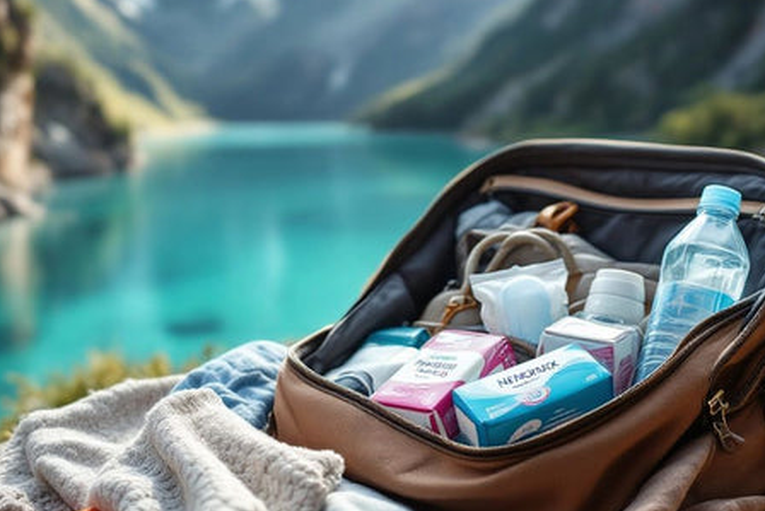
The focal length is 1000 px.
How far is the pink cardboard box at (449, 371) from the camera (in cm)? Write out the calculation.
Edges: (488, 333), (414, 425)
Real span ≈ 8.7 cm
Apparent span = √((488 - 414)² + (425 - 333)²) = 118 px
Distance from the camera = focal length · real span / apparent span = 1000 · 8.7 / 118 = 73.7 cm
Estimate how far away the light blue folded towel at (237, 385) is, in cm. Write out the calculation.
Edges: (174, 387), (268, 428)
Real span ≈ 8.9 cm
Apparent span = √((268 - 174)² + (428 - 387)²) = 103 px
Distance from the camera = focal length · real span / apparent span = 1000 · 8.9 / 103 = 86.4 cm
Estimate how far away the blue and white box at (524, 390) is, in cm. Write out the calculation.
Edges: (457, 427), (606, 369)
Real span ≈ 11.0 cm
Apparent span = √((606 - 457)² + (427 - 369)²) = 160 px
Distance from the camera = focal length · real span / apparent span = 1000 · 11.0 / 160 = 68.8 cm
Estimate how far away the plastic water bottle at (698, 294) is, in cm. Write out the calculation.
Edges: (707, 185), (664, 363)
Real span ≈ 14.2 cm
Apparent span = √((707 - 664)² + (363 - 185)²) = 183 px
Distance from the camera = focal length · real span / apparent span = 1000 · 14.2 / 183 = 77.6 cm
